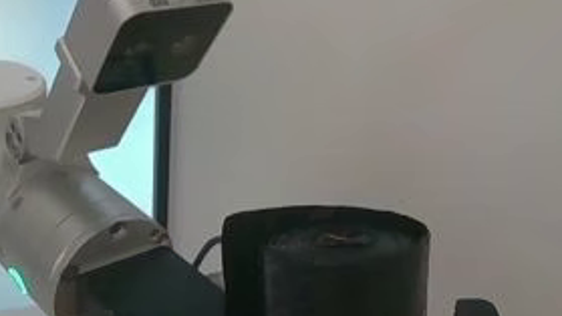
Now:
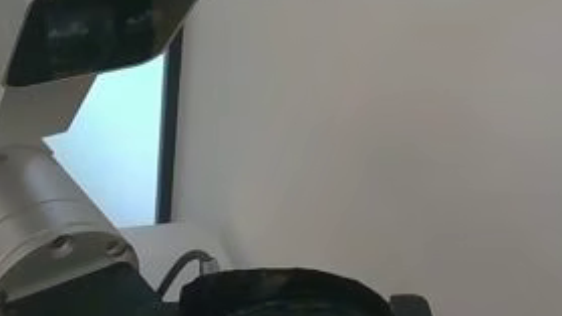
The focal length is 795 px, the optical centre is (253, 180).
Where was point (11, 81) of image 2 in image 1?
[97, 88]
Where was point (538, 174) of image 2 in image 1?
[484, 181]
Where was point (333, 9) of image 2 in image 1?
[306, 75]
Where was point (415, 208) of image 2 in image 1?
hidden
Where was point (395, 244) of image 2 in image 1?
hidden
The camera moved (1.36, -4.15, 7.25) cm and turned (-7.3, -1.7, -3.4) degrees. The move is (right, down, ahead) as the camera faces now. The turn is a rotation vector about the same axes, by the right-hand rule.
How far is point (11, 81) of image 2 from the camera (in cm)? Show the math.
Match in image 1: (97, 88)
Lens distortion: small
With the camera's turn undone = (97, 88) rotated by (7.3, 1.7, 3.4) degrees = (127, -25)
Disparity in x = 127 − 11 = 116 px
Pixels from centre = 127 − 253 = -126 px
Depth = (focal length × move right − pixels from centre × move ahead) / disparity = (795 × 1.36 − (-126) × 7.25) / 116 = (1081.2 − (-913.5)) / 116 = 1994.7 / 116 = 17.2 cm
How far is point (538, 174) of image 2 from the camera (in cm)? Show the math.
Match in image 1: (484, 181)
Lens distortion: small
With the camera's turn undone = (484, 181) rotated by (7.3, 1.7, 3.4) degrees = (514, 93)
Disparity in y = 93 − 174 = -81 px
Pixels from centre = 93 − 180 = -87 px
Depth = (focal length × move down − pixels from centre × move ahead) / disparity = (795 × (-4.15) − (-87) × 7.25) / (-81) = (-3299.25 − (-630.75)) / (-81) = -2668.5 / (-81) = 32.9 cm
